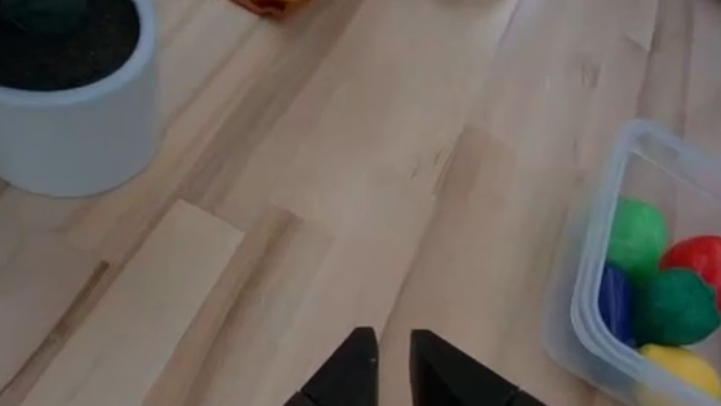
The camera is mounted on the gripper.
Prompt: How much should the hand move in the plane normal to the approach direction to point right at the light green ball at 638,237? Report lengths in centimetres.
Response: right by 16.6, down by 2.8

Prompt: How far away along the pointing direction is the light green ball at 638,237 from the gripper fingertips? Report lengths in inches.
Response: 7.7

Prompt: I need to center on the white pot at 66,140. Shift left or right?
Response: left

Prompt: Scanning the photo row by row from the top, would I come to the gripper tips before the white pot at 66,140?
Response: no

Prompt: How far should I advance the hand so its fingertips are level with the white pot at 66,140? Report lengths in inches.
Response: 4.9

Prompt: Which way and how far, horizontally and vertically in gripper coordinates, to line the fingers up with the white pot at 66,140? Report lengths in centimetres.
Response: left by 13.4, up by 3.6

